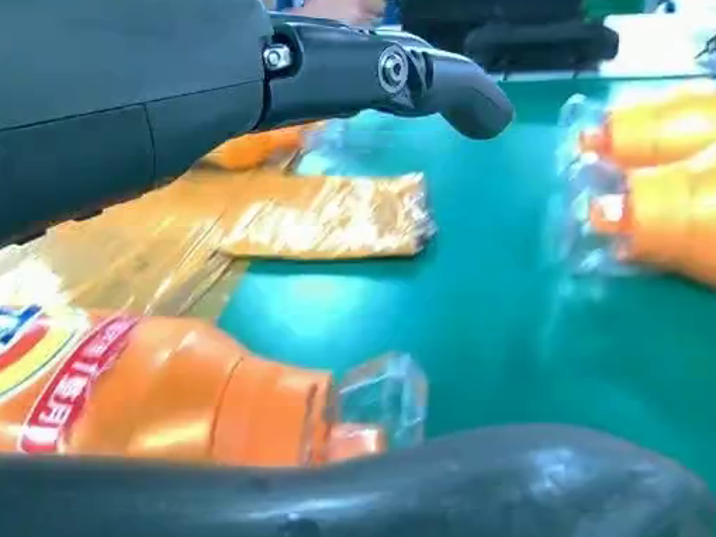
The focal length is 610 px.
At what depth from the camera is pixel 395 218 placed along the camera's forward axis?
396mm

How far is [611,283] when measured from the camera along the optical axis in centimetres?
31.8

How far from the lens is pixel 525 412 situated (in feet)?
0.784

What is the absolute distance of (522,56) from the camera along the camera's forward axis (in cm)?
75.2
